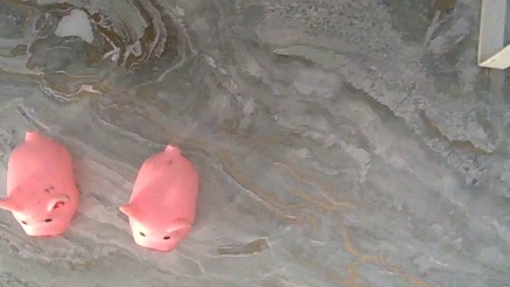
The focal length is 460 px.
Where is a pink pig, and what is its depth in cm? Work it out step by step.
Location: (42, 193)
Endpoints: (26, 233), (57, 142)
Size in pixels = √((57 - 26)² + (233 - 142)²) = 96 px
Real size ≈ 4.5 cm
Distance from the camera = focal length · real size / size in pixels = 460 · 4.5 / 96 = 21.6 cm
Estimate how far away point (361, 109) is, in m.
0.23
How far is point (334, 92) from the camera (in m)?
0.24
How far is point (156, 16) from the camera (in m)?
0.25
